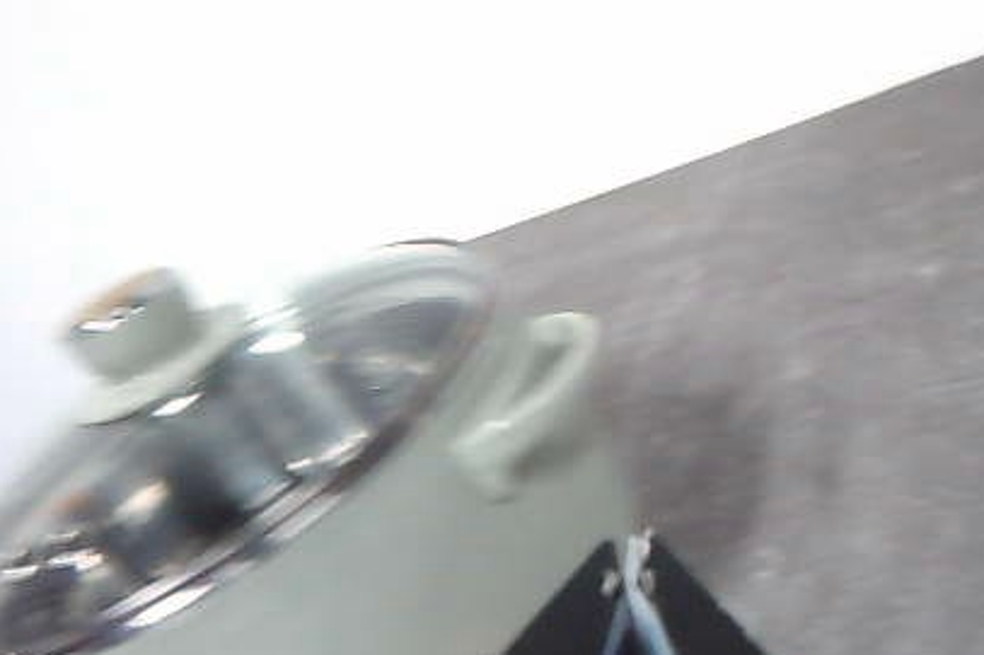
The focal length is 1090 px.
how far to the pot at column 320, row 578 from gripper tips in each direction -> Relative to the gripper's fingertips, the pot at column 320, row 578 is positioned 88 millimetres to the left, 100 millimetres down and 153 millimetres forward.
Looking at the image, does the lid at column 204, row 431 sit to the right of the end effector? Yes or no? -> no
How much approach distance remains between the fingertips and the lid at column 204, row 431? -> Looking down the gripper's axis, the fingertips are behind the lid at column 204, row 431 by 251 millimetres.
